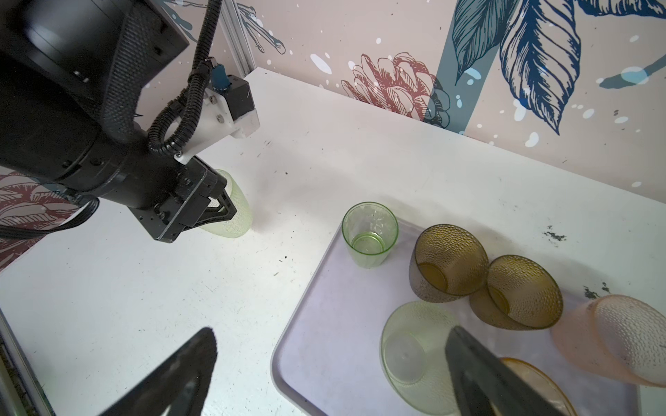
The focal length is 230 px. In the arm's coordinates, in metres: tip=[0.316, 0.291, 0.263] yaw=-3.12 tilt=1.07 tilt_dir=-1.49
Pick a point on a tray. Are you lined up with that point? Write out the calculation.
Tray: at (327, 374)
Spot straight below the gripper: (350, 363)
Gap right in the picture ≈ -0.029 m
Gap up in the picture ≈ -0.011 m
Picture right, in the arm's axes = (cos(yaw), sin(yaw)) = (cos(-3.12), sin(-3.12)) = (-1.000, -0.022)
Picture up, in the arm's axes = (-sin(yaw), cos(yaw)) = (0.022, -1.000)
Move = gap right * picture right + gap up * picture up = -0.029 * (-1.000, -0.022) + (-0.011) * (0.022, -1.000) = (0.029, 0.012) m
New position = tip + move = (0.316, 0.291) + (0.029, 0.012) = (0.345, 0.303) m
Distance to move = sqrt(0.029^2 + 0.012^2) = 0.031 m
Lined up (within 0.02 m)? 0.031 >= 0.02, so no
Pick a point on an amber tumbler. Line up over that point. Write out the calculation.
Amber tumbler: at (519, 301)
Spot straight below the gripper: (350, 363)
Gap right in the picture ≈ 0.218 m
Gap up in the picture ≈ 0.059 m
Picture right, in the arm's axes = (cos(yaw), sin(yaw)) = (cos(-3.12), sin(-3.12)) = (-1.000, -0.022)
Picture up, in the arm's axes = (-sin(yaw), cos(yaw)) = (0.022, -1.000)
Move = gap right * picture right + gap up * picture up = 0.218 * (-1.000, -0.022) + 0.059 * (0.022, -1.000) = (-0.217, -0.064) m
New position = tip + move = (0.316, 0.291) + (-0.217, -0.064) = (0.099, 0.227) m
Distance to move = sqrt((-0.217)^2 + (-0.064)^2) = 0.226 m
Lined up already (within 0.02 m)? 0.226 >= 0.02, so no
